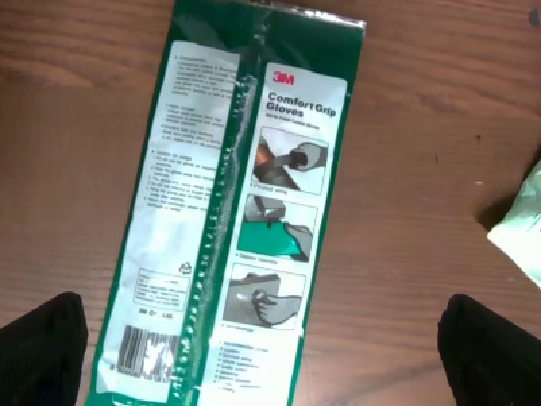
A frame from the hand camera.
Wrist camera view: which way, up or down, to aim the gripper at the barcode located at (146, 351)?
down
Along the gripper's forward direction, how far do the fingertips have left to the green glove pack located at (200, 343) (millimeters)? Roughly is fine. Number only.
132
need to line up on the green glove pack, how much each way
Measure in millimeters. Roughly is fine.
left: 38, then down: 156
Give me the depth of the barcode located at (146, 351). Measure in millimeters. Roughly is fine. Number only.
278
Should you shift left or right to be lined up with the barcode located at (146, 351)?
left
